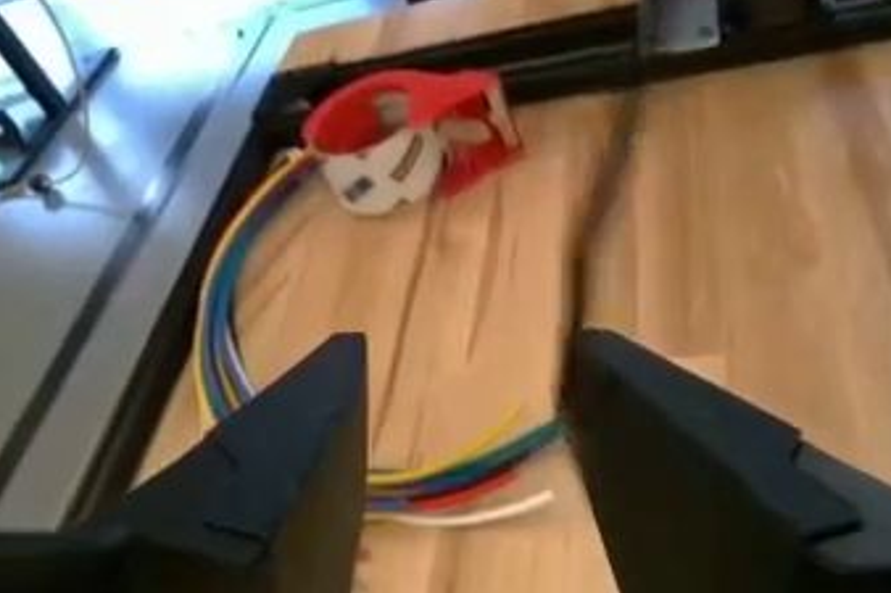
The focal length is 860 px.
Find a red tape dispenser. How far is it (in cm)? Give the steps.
Position in the image: (409, 133)
Edge pixels: (322, 166), (504, 102)
Apparent size = √((504 - 322)² + (166 - 102)²) = 193 px
True size ≈ 12.0 cm
Distance from the camera = focal length · true size / apparent size = 860 · 12.0 / 193 = 53.5 cm
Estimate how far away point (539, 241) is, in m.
0.493
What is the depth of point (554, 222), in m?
0.498
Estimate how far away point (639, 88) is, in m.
0.559
